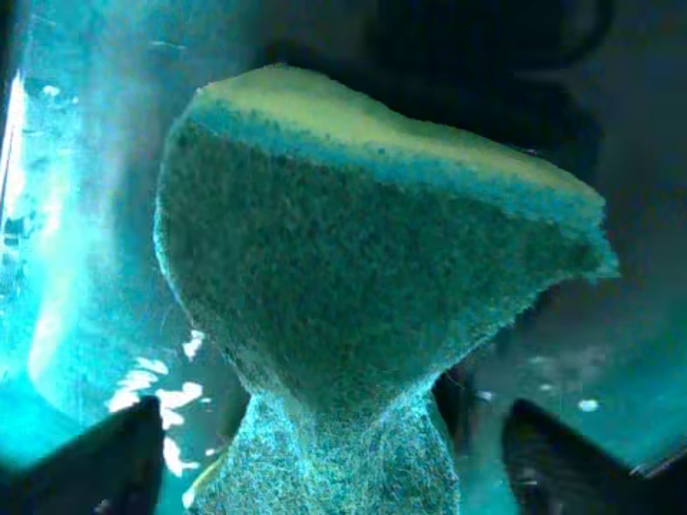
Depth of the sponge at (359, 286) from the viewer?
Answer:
6.2 centimetres
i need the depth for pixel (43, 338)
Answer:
12.4 centimetres
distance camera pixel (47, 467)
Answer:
6.3 centimetres
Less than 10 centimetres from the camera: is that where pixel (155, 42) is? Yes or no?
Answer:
Yes
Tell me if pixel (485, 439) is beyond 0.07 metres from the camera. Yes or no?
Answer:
Yes
